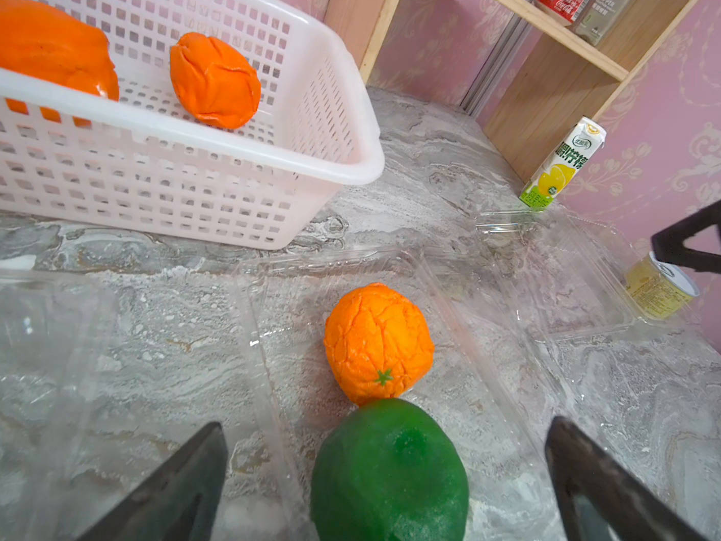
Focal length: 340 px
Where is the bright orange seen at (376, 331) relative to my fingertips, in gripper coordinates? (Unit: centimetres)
0.6 centimetres to the left / 4.0 centimetres down / 8.6 centimetres forward
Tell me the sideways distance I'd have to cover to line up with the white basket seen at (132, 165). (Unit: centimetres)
13.1 centimetres to the left
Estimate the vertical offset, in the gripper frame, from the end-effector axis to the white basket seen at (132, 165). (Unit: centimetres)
4.1 centimetres up
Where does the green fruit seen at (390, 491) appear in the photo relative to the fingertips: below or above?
below
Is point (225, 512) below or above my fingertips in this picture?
below
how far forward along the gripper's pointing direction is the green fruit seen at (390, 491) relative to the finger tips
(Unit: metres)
0.020 metres
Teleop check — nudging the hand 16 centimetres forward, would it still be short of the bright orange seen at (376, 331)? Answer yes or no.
no
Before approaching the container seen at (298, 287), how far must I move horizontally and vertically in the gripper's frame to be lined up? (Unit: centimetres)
6.7 centimetres to the left / 5.8 centimetres down
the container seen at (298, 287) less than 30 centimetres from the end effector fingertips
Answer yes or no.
yes
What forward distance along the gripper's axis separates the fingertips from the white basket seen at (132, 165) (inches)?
4.3 inches
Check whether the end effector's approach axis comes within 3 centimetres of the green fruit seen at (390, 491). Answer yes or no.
no
